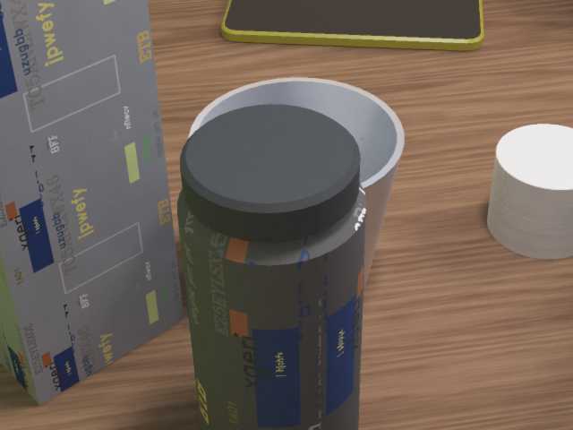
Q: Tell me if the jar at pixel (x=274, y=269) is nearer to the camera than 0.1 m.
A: no
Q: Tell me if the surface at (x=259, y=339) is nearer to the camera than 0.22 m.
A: no
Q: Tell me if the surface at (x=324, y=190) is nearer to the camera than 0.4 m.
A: yes
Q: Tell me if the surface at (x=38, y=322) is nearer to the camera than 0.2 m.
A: no
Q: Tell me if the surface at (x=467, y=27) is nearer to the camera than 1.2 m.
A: yes
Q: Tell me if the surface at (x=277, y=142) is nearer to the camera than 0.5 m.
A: yes
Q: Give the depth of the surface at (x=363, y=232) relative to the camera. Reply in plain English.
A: That's 0.335 m.
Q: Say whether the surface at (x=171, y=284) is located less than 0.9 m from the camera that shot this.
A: yes
